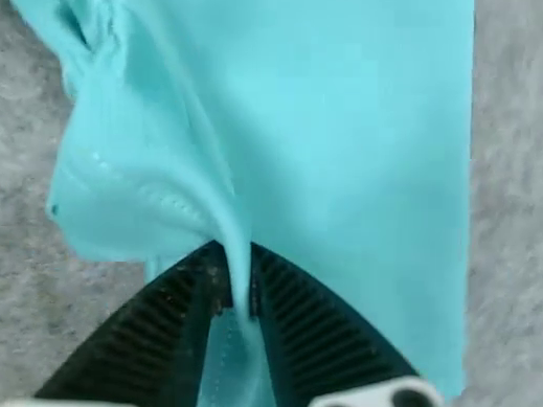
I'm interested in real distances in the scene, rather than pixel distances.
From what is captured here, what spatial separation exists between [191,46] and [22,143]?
6.2 centimetres

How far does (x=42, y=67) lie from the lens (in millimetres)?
136

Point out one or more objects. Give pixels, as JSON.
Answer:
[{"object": "teal shirt", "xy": [361, 100]}]

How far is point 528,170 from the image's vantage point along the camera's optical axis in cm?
17.0

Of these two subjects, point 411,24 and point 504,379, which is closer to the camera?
point 411,24

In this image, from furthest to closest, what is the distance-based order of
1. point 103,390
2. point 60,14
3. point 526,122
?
point 526,122 → point 60,14 → point 103,390

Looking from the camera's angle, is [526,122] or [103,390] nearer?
[103,390]

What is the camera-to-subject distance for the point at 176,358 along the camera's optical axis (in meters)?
0.090

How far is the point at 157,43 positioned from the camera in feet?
0.404

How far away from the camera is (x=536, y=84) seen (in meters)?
0.155

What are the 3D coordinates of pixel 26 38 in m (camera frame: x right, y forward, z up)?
(-0.069, 0.132, 0.046)

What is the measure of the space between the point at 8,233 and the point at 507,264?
0.183 metres

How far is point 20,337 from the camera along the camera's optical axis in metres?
0.179

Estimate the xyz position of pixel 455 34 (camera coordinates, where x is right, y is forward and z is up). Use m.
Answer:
(0.056, 0.143, 0.052)

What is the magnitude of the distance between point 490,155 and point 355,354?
107mm

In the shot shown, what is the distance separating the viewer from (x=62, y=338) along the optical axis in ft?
0.595

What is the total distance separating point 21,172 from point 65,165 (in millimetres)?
38

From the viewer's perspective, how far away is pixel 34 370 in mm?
188
